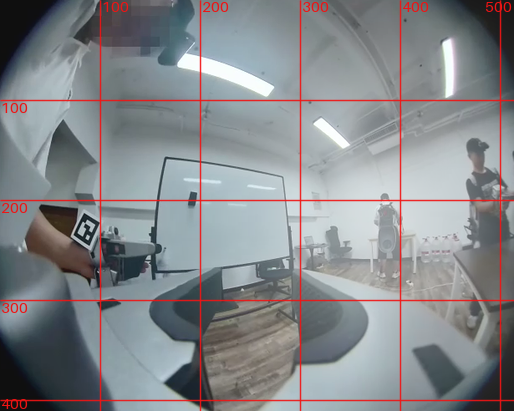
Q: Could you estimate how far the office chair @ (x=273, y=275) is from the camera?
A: Roughly 1.85 m from the viewpoint.
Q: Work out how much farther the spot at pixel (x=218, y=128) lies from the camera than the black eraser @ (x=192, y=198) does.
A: I'd say 1.48 m.
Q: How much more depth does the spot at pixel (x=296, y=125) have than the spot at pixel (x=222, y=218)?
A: It's 1.68 m farther away.
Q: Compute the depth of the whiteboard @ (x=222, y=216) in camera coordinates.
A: It's roughly 1.06 m from the lens.
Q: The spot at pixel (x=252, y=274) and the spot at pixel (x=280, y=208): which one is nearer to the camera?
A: the spot at pixel (x=280, y=208)
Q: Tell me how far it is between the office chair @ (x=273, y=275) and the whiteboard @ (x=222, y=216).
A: They're about 1.41 m apart.
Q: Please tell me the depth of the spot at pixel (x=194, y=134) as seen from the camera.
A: About 2.42 m from the camera.
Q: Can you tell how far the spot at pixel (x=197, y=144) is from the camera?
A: Around 2.41 m.
